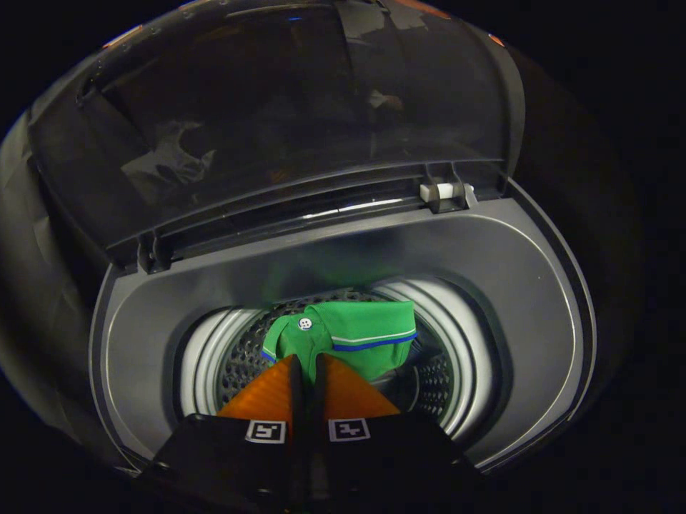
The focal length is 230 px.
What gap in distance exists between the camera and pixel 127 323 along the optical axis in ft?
0.401

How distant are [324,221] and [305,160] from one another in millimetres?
53

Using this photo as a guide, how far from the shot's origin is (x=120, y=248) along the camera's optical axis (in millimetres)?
138

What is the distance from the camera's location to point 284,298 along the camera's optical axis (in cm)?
20.6

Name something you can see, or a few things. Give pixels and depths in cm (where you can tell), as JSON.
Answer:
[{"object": "dark tinted lid", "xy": [288, 114], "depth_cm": 11.6}, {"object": "green garment", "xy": [359, 339], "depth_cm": 14.5}, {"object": "grey top deck", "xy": [488, 271]}]

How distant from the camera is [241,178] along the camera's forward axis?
0.141 metres

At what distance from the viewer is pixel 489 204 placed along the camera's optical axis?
0.160 meters

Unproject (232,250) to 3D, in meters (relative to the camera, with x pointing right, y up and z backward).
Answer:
(-0.084, 0.006, -0.162)

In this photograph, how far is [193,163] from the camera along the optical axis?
121mm

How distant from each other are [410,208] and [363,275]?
0.077 m

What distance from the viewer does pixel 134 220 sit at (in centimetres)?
13.3

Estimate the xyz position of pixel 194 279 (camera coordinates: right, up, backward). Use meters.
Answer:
(-0.123, -0.021, -0.161)

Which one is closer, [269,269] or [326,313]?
[326,313]

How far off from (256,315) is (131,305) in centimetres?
12.9

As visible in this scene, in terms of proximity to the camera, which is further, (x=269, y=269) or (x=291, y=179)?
(x=269, y=269)

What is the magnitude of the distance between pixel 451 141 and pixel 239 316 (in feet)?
0.896

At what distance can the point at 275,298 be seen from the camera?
203 mm
